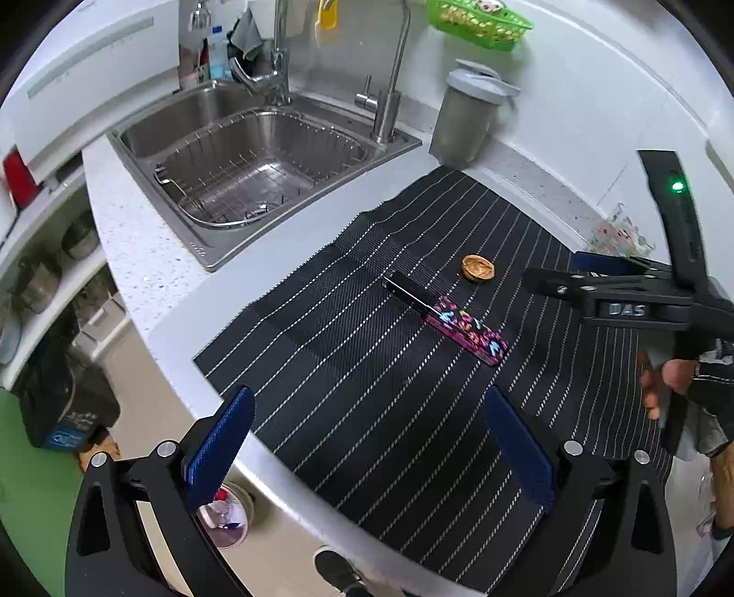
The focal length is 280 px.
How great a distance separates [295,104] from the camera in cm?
46.9

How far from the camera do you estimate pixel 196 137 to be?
38.7 cm

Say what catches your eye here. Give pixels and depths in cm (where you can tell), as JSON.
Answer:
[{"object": "colourful patterned handle", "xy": [464, 329], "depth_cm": 22.9}, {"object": "brown walnut shell", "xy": [478, 269], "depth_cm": 27.0}, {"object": "round bin", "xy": [225, 514], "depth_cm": 62.4}, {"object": "black pin-striped mat", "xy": [367, 367], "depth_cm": 22.1}, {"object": "grey lidded container", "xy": [467, 120], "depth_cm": 31.9}, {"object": "wire basket", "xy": [257, 169]}]

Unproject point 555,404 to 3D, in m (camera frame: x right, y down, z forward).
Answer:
(0.185, 0.094, 0.227)

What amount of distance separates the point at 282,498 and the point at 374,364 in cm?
12.9

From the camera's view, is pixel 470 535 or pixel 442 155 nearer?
pixel 470 535

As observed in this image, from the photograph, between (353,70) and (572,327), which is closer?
(572,327)

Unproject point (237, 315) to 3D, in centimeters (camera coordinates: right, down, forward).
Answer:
(-11.5, 0.4, 22.5)

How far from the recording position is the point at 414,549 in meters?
0.15

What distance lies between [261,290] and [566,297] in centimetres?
24.2

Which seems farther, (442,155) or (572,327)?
(442,155)

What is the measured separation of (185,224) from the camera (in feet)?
0.88

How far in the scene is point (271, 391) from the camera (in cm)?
20.0

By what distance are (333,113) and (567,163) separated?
0.44 m

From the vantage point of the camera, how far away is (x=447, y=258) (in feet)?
0.95

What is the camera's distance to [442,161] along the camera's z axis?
15.42 inches

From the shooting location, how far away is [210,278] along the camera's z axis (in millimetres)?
239

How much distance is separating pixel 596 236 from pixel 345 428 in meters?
0.43
